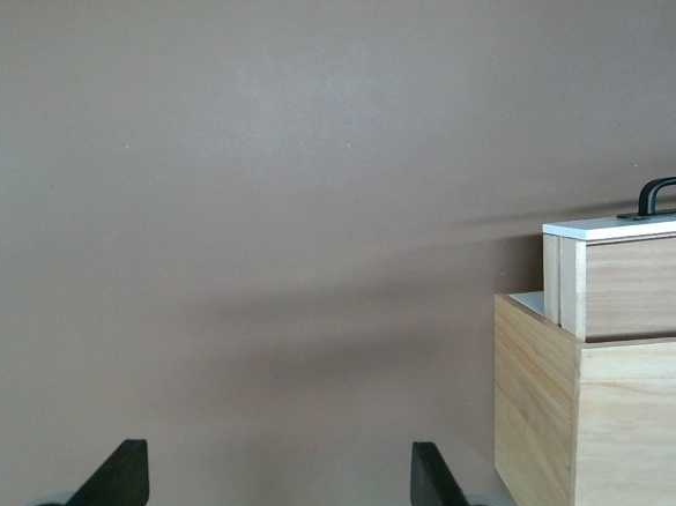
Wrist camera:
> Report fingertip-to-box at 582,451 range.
Roughly 35.7 cm
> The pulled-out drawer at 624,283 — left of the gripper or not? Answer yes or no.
No
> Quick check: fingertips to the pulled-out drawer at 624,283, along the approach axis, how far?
Roughly 28.7 cm
